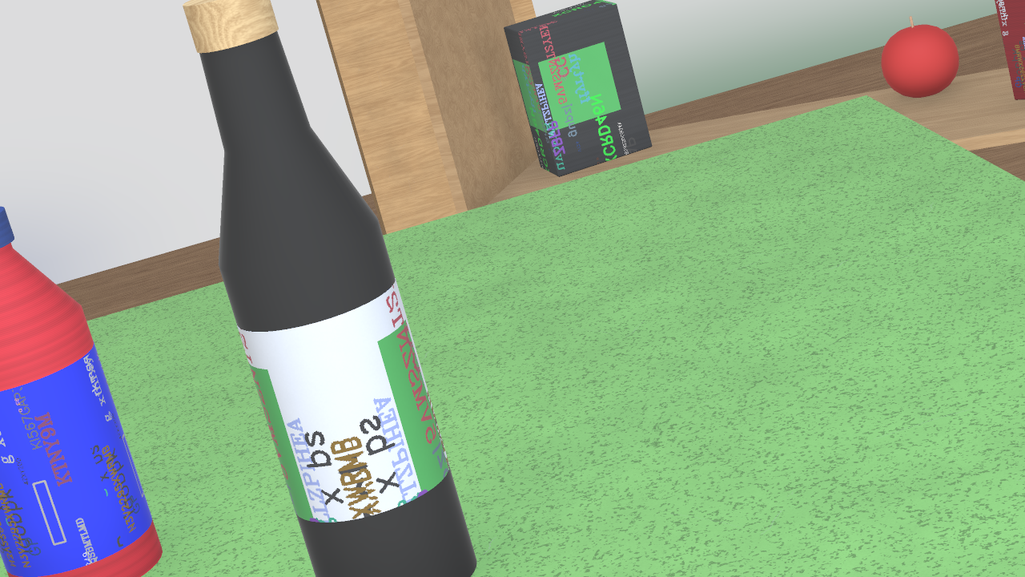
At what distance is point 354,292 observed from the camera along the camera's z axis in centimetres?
76.6

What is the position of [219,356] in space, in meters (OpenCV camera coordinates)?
(-0.161, 0.037, 1.192)

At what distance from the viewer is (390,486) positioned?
0.782 meters

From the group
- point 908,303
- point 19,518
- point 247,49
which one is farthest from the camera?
point 908,303

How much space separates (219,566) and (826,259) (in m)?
0.355

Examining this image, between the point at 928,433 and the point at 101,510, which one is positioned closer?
the point at 928,433

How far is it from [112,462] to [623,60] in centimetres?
124.5

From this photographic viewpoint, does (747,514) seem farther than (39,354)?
No

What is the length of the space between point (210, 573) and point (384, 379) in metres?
0.156

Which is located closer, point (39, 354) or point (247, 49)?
point (247, 49)

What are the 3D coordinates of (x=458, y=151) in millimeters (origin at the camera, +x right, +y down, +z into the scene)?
(-50, -126, 2005)

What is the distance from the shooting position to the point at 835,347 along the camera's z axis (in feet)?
3.100

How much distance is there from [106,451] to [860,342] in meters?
0.325

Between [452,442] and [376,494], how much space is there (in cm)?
17.7

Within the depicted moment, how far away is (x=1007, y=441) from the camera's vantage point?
2.622ft

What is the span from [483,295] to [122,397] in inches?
7.94

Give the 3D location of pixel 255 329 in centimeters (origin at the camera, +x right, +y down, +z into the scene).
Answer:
(-9.2, 1.5, 77.2)

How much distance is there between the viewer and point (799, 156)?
1.276 m

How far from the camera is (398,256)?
1300 mm

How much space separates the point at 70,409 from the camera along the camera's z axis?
0.874 meters

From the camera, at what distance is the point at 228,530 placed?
925mm

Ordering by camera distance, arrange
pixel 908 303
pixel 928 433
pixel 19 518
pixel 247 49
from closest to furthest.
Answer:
pixel 247 49, pixel 928 433, pixel 19 518, pixel 908 303

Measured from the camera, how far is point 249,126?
0.758 metres
